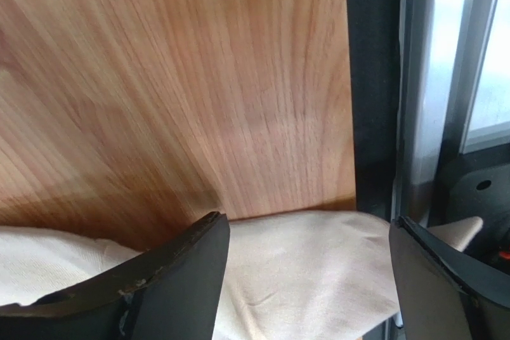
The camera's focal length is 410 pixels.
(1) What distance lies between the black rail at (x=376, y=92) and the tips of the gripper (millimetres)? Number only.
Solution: 53
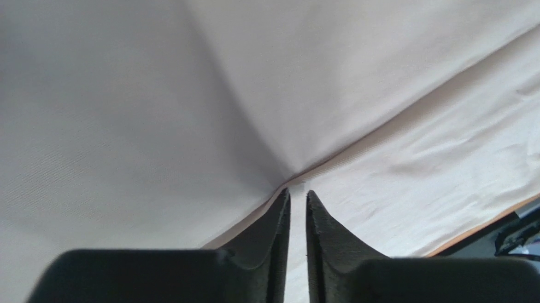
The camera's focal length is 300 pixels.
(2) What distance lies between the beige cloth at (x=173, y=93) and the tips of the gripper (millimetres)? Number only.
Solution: 79
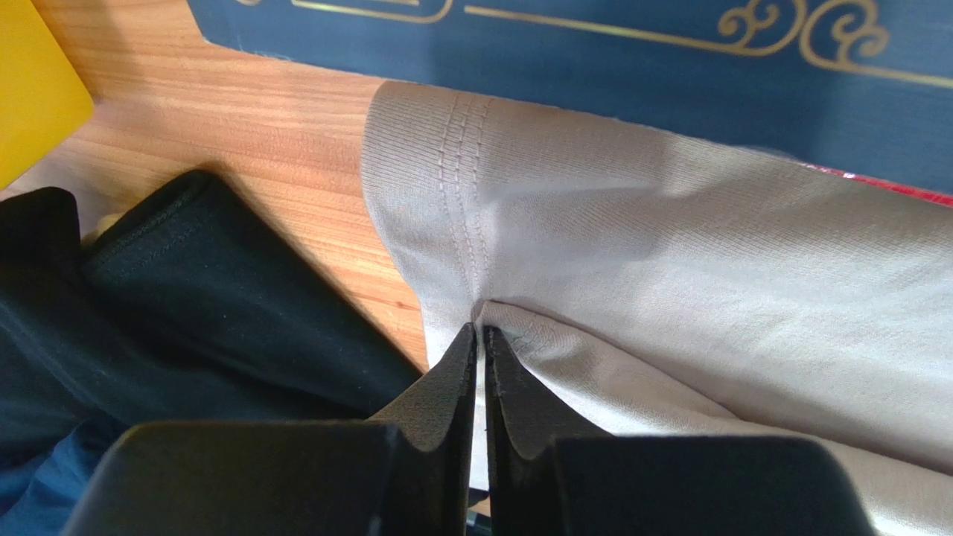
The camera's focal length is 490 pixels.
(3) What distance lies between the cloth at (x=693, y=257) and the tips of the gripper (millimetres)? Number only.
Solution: 67
